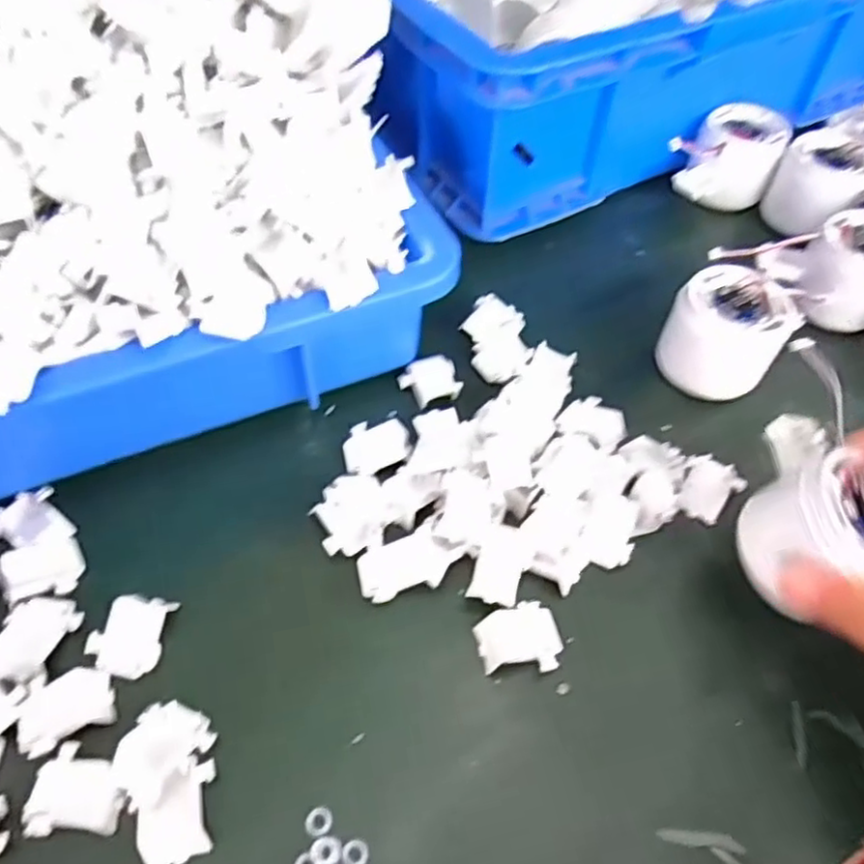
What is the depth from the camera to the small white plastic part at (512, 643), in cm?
29.4
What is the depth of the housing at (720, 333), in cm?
37.6
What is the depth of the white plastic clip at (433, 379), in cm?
38.0
